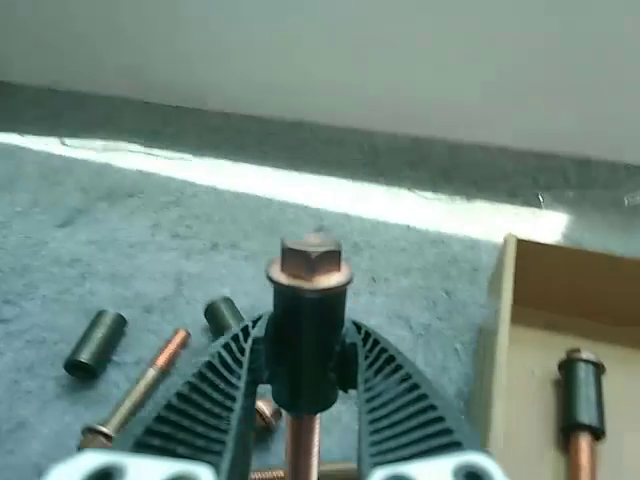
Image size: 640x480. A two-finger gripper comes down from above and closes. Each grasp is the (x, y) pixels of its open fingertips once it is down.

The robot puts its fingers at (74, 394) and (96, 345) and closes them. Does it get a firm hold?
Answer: No

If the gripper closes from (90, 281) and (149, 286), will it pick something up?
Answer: No

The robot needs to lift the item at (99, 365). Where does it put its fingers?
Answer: [[67, 345], [135, 351]]

